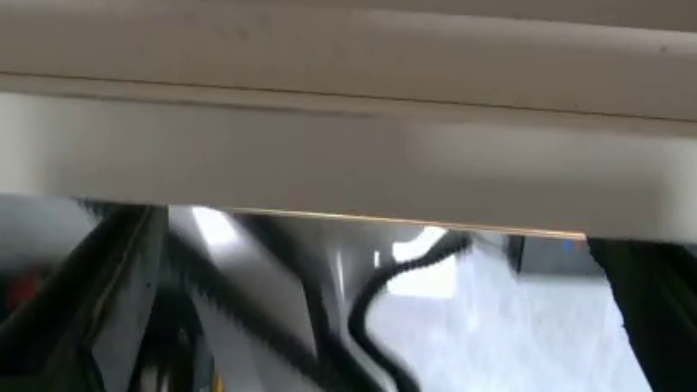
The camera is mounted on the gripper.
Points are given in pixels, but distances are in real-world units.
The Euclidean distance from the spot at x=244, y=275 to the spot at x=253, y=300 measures 0.9in.
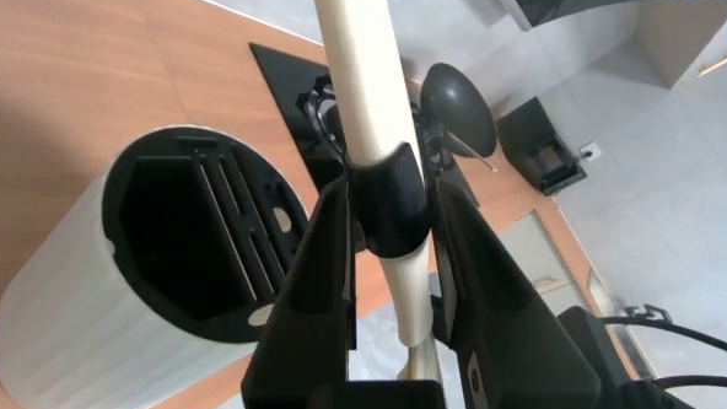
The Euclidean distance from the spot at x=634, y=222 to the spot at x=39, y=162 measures 72.7in.
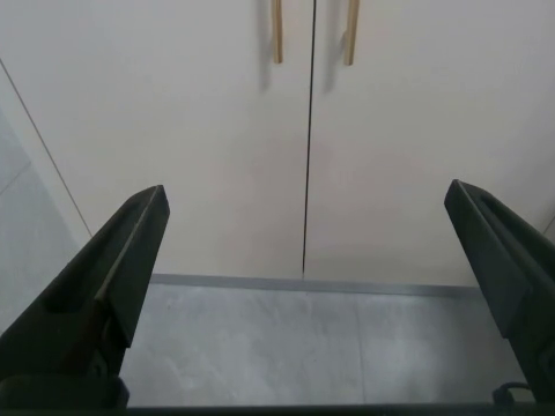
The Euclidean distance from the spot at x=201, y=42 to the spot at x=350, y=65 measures 7.2in.
